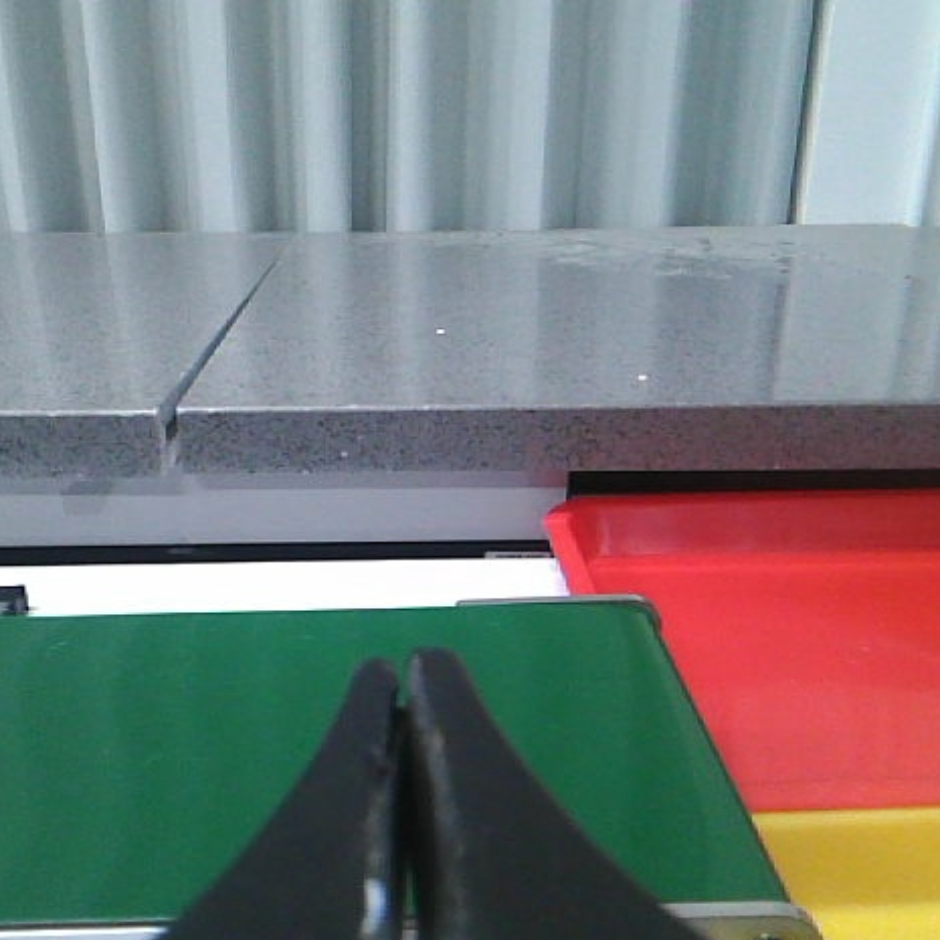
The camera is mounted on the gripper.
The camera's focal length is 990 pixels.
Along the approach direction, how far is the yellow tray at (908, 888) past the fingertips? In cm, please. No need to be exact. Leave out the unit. 16
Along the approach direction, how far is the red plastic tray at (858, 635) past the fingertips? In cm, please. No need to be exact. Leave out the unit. 32
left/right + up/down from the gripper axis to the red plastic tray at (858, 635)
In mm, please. right by 220, down by 175
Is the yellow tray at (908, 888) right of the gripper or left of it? right
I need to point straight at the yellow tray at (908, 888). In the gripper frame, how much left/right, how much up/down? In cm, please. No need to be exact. right by 16, down by 17
